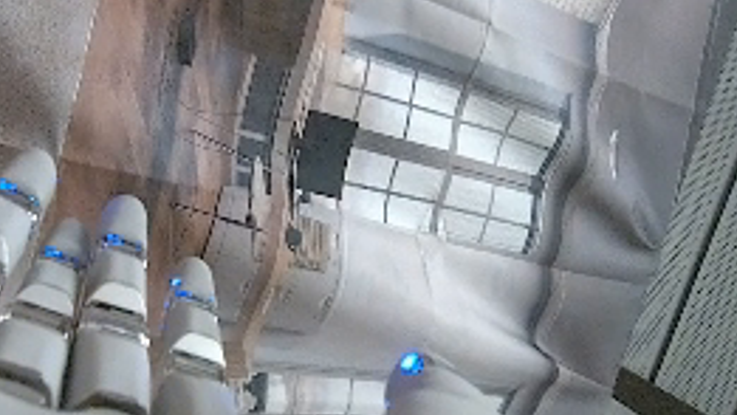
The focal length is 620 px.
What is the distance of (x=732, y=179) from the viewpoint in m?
1.628

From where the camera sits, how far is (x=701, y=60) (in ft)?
2.801

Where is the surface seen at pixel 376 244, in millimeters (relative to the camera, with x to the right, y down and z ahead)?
(3, 37, 678)

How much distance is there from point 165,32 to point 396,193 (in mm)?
288

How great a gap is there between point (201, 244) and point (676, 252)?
1430 millimetres

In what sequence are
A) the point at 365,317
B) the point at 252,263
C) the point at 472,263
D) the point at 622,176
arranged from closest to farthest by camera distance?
the point at 252,263 → the point at 365,317 → the point at 472,263 → the point at 622,176

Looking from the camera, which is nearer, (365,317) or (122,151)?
(122,151)

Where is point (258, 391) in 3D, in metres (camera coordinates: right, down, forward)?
(-0.124, 0.188, 0.669)

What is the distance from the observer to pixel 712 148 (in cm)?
167.8

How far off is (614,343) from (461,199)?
0.315m

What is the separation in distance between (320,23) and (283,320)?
0.900ft

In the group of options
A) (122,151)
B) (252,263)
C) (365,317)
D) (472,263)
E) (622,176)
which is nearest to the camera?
(122,151)

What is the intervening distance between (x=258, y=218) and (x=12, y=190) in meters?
0.460

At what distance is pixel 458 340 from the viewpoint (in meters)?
0.744

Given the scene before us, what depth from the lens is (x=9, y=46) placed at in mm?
472

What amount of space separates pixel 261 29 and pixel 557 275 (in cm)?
46.3

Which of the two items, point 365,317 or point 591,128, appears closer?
point 365,317

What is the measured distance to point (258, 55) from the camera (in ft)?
1.942

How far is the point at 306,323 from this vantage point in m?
0.656

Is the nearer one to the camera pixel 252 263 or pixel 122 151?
pixel 122 151

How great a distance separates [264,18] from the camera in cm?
58.6

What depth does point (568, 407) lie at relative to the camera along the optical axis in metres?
0.879

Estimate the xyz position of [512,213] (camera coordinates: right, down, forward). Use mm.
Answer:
(154, 9, 772)
